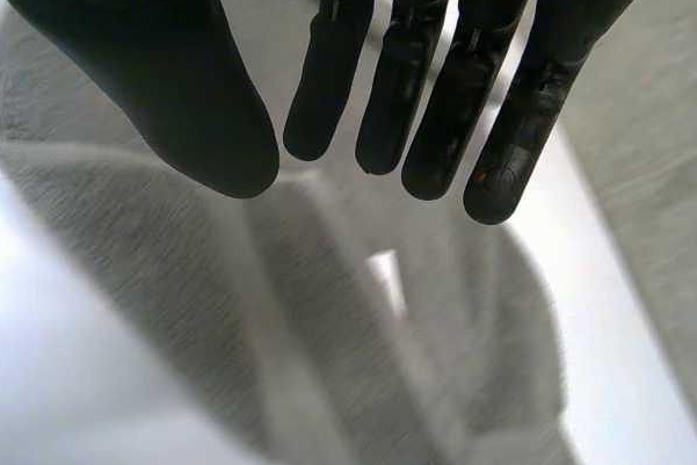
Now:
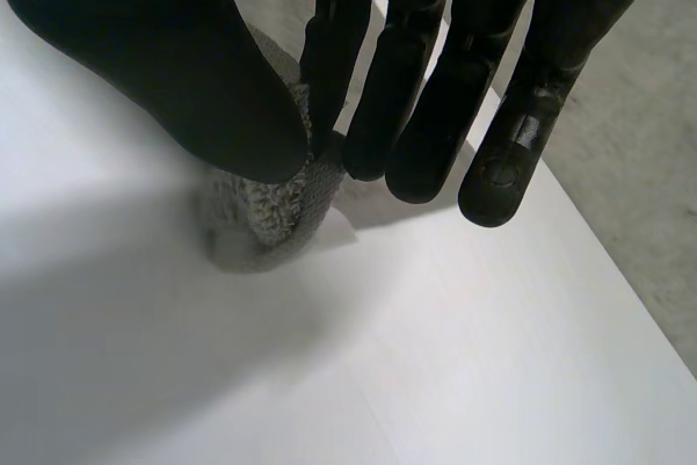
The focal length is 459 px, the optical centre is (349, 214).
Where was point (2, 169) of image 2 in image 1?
[75, 461]
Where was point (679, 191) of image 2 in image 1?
out of view
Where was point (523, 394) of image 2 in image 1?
out of view
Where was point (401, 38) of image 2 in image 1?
moved
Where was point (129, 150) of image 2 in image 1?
[193, 426]
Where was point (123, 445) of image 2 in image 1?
out of view
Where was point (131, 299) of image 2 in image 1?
out of view
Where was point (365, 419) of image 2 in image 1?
out of view
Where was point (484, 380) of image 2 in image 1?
out of view
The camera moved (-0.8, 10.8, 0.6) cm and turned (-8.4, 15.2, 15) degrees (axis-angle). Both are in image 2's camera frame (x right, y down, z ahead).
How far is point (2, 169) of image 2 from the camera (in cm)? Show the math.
Match in image 1: (75, 461)
Lens distortion: small
With the camera's turn undone = (75, 461) rotated by (8.4, -15.2, -15) degrees = (-8, 502)
Parallax in y = 502 - 169 = 333 px
Pixels from centre = 502 - 214 = 288 px
Depth = (focal length * move down - pixels from centre * move ahead) / parallax = (459 * 10.8 - 288 * 0.6) / 333 = (4957.2 - 172.8) / 333 = 4784.4 / 333 = 14.4 cm
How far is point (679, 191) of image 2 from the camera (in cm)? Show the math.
Match in image 1: out of view, so can't triangulate
Depth by eye ≈ 56.5 cm
